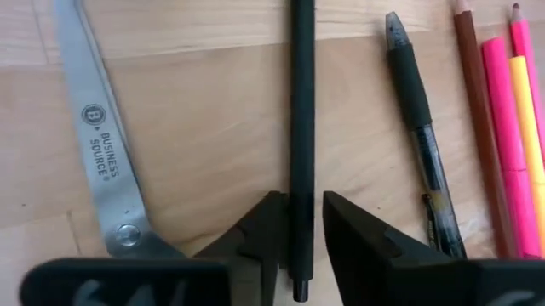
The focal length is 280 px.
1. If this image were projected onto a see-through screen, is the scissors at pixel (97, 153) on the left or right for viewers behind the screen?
right
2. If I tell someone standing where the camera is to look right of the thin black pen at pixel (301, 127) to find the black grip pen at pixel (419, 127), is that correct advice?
yes
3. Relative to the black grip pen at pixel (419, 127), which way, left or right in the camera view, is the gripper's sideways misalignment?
left
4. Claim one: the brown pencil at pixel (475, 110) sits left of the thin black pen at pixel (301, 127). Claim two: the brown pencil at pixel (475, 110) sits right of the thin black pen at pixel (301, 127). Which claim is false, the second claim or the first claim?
the first claim
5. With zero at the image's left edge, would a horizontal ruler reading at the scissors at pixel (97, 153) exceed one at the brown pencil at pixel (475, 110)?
no
